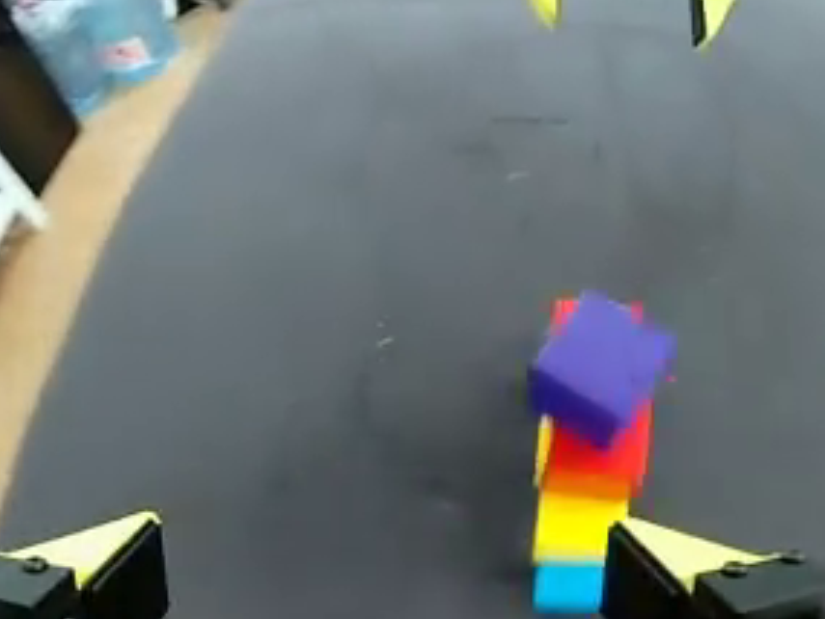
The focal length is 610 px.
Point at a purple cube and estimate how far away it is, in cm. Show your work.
Pixel: (600, 363)
Edges: (565, 425), (631, 312)
Size in the image = sqrt((631 - 565)**2 + (425 - 312)**2) = 131 px
True size ~ 3.6 cm
Distance from the camera = focal length * true size / size in the image = 610 * 3.6 / 131 = 16.8 cm
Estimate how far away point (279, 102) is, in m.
0.472
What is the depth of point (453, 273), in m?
0.358
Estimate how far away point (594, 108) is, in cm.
41.5
